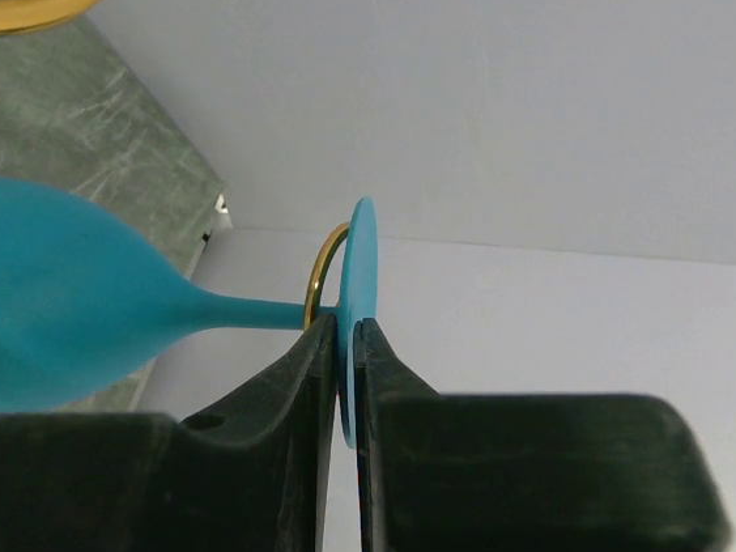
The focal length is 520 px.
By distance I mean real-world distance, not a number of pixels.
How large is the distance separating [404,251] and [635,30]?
0.285 m

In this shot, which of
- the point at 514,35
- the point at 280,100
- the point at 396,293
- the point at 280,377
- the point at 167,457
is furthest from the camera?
the point at 396,293

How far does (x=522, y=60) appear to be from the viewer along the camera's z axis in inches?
12.54

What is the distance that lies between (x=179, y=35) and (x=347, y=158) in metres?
0.161

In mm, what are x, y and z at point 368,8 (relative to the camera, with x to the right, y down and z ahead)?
(0, -167, 316)

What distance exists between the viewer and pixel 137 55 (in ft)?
1.340

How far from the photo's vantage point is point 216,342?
0.528 meters

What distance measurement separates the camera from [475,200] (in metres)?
0.446

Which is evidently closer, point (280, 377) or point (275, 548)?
point (275, 548)

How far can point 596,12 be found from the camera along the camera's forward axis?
278 millimetres

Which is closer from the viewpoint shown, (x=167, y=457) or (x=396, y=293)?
(x=167, y=457)

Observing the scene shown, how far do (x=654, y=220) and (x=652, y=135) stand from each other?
0.297 feet

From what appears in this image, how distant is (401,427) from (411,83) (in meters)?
0.357

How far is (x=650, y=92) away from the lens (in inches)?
12.31

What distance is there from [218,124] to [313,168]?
0.093m

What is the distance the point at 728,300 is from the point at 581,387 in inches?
5.46

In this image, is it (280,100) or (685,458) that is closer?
(685,458)

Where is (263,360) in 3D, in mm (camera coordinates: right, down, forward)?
(-102, 82, 505)

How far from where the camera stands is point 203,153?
20.11 inches

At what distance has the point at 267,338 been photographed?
0.515 m

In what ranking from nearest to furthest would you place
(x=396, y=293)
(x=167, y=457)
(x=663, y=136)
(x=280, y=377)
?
(x=167, y=457)
(x=280, y=377)
(x=663, y=136)
(x=396, y=293)

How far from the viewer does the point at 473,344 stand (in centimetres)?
45.4

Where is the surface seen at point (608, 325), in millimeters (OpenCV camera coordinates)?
(201, 41, 429)
